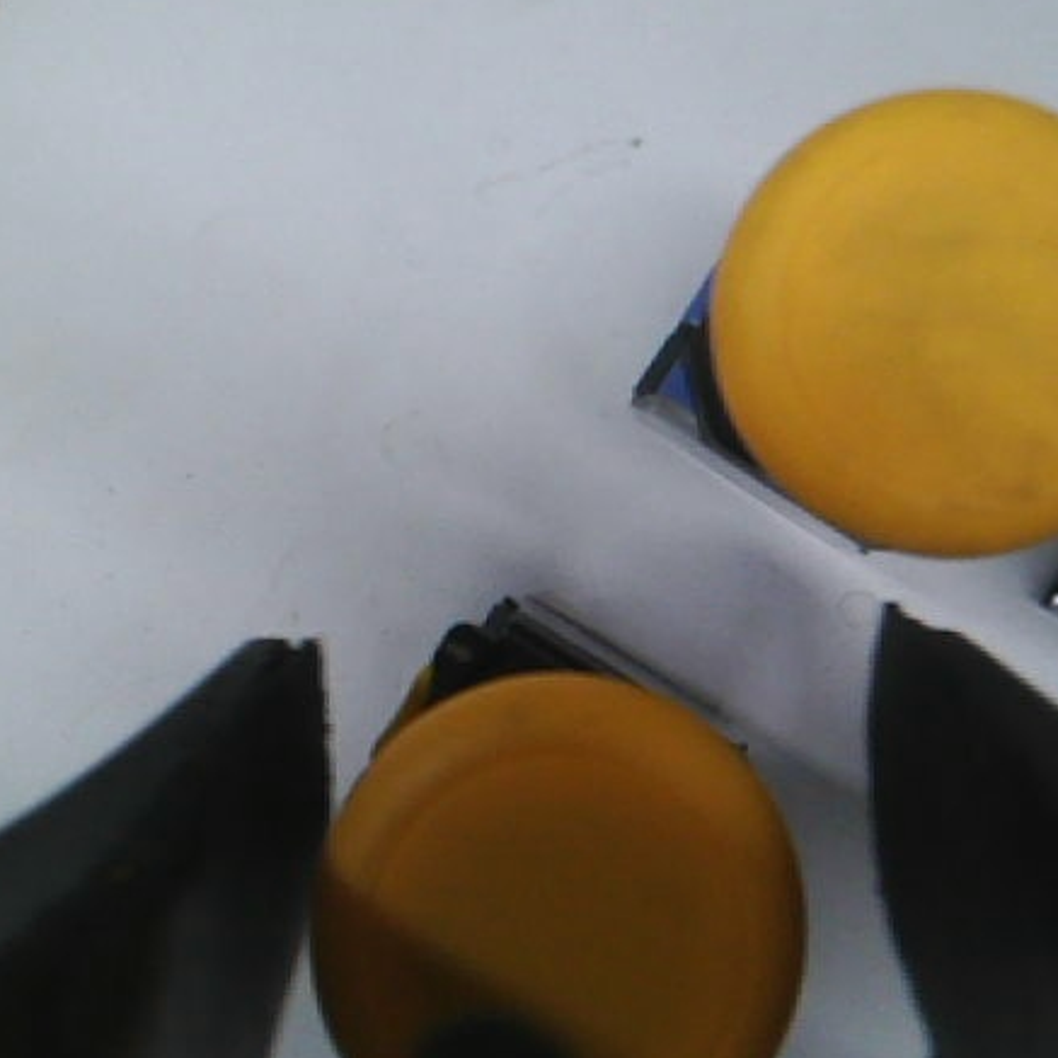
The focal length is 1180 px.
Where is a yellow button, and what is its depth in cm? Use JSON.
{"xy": [558, 882], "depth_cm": 9.1}
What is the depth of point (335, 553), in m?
0.168
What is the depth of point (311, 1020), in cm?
16.2
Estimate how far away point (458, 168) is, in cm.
17.2
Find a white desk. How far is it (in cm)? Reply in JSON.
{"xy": [209, 323], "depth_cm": 17.0}
